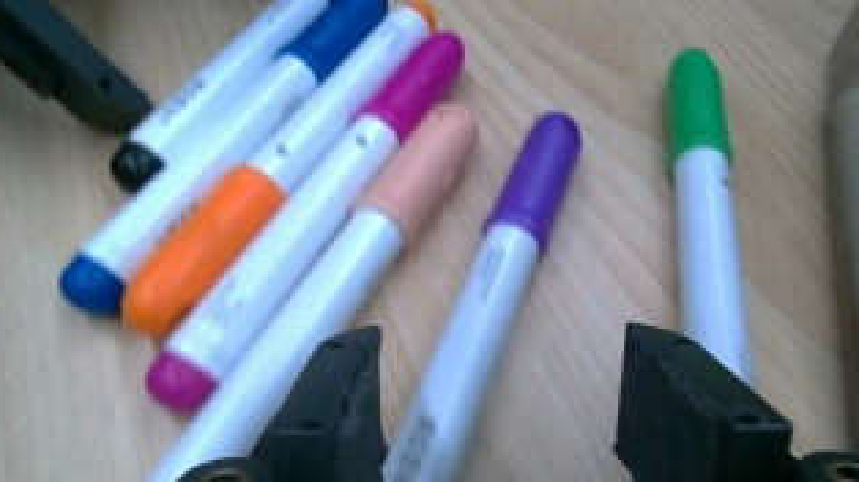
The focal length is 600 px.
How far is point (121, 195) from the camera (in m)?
0.16
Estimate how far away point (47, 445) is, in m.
0.13
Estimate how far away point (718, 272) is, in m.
0.14
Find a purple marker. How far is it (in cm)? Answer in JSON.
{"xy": [430, 445], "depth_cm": 12.0}
